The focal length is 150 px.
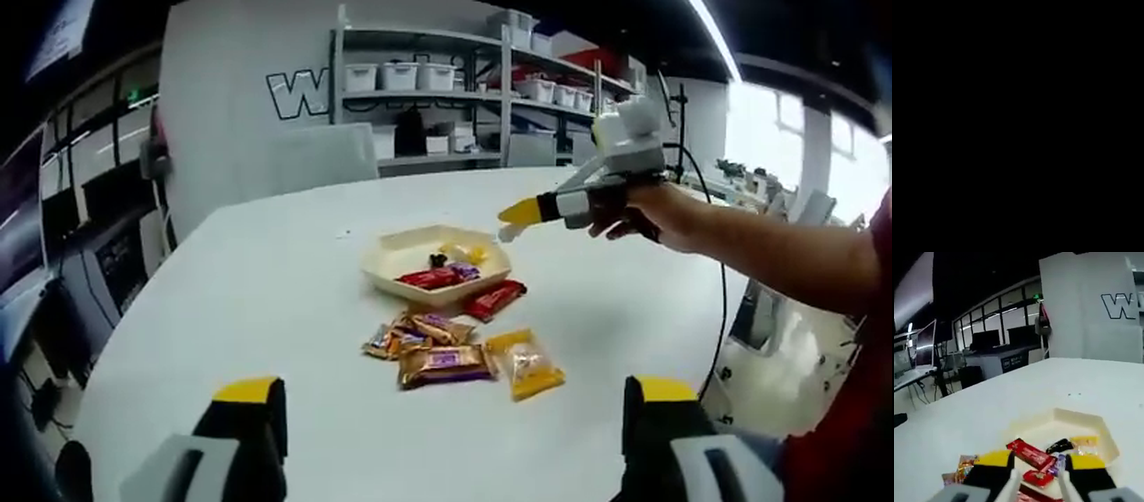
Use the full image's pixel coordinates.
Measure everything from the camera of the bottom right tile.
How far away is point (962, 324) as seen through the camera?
212.56 inches

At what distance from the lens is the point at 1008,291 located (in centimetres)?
359.1

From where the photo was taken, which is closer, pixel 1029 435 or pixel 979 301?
pixel 1029 435

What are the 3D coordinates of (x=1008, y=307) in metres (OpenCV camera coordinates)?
(-0.322, -1.925, 3.850)

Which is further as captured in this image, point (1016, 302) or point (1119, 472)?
point (1016, 302)

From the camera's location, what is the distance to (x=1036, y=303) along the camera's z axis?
328.2 centimetres

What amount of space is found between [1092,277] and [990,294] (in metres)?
2.92

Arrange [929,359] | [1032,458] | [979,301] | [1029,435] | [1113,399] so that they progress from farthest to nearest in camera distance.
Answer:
[979,301]
[929,359]
[1113,399]
[1029,435]
[1032,458]

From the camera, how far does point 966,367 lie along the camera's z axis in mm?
2624

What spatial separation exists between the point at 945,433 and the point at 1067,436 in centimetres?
31.2

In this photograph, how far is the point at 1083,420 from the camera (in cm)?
28.3

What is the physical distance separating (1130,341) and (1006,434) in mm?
964

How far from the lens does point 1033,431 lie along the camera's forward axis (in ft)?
1.00

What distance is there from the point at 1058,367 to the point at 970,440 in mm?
665

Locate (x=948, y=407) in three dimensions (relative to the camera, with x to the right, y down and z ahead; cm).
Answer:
(-27.2, 11.2, 51.6)

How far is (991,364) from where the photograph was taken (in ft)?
7.84

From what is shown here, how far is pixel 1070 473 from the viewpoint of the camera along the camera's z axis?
0.07 meters

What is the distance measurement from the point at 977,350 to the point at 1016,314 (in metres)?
1.60

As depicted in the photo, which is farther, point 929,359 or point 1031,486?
point 929,359

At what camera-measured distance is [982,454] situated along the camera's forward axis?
0.27 m

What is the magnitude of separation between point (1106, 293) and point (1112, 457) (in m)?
2.63

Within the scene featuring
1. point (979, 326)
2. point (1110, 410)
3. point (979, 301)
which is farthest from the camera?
point (979, 326)

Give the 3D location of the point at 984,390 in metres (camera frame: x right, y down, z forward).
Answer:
(-0.152, 0.058, 0.647)
